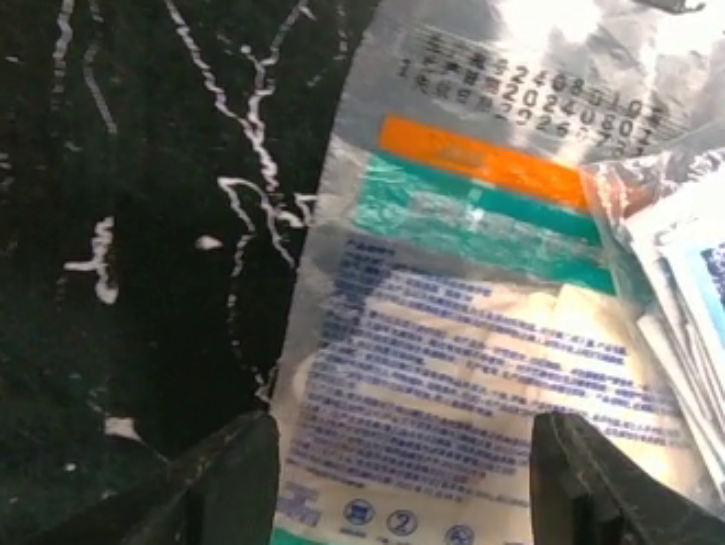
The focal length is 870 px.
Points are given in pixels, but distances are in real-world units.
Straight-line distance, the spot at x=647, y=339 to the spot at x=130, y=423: 0.100 metres.
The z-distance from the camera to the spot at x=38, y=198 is 0.154 metres.
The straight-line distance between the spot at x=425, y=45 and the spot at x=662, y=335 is 0.068 metres.
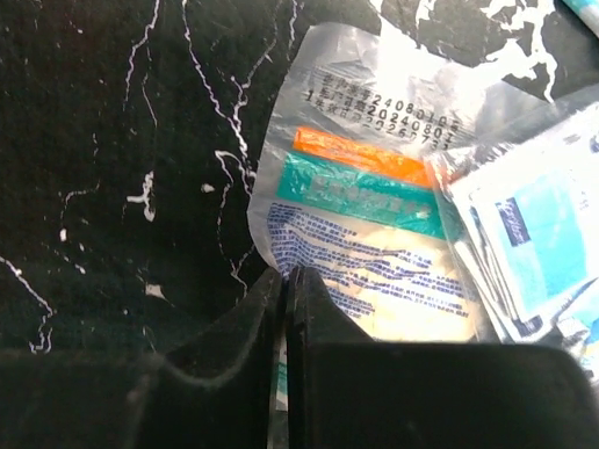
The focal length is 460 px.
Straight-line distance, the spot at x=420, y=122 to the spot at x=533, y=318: 0.074 metres.
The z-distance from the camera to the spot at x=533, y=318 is 0.146 metres.
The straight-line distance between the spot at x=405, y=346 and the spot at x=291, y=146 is 0.107 metres.
